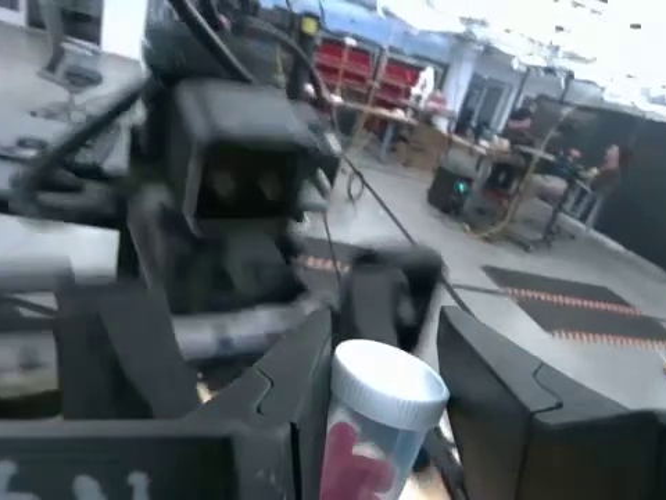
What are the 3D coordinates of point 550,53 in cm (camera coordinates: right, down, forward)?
(256.4, -232.0, 525.6)

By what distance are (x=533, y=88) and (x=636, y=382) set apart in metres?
3.767

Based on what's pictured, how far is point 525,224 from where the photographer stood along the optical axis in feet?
17.980

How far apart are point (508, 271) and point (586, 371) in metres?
1.479

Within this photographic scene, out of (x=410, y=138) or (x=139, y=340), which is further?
(x=410, y=138)

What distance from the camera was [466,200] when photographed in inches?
214.54

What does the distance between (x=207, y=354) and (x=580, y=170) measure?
6.044 meters

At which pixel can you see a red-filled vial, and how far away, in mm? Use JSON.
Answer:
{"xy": [372, 418], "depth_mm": 88}

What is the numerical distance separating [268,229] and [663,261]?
627.0 cm

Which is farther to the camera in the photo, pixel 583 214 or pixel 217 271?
pixel 583 214

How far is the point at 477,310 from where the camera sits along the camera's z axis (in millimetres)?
3366

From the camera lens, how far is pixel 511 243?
5.103 m

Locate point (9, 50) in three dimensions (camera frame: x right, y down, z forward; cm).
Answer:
(-361.4, -222.0, 497.5)

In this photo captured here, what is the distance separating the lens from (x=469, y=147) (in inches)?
216.26

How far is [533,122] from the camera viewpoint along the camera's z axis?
529.6 centimetres

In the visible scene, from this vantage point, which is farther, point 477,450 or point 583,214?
point 583,214

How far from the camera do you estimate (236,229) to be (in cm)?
18.2

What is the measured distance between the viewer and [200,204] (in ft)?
0.550
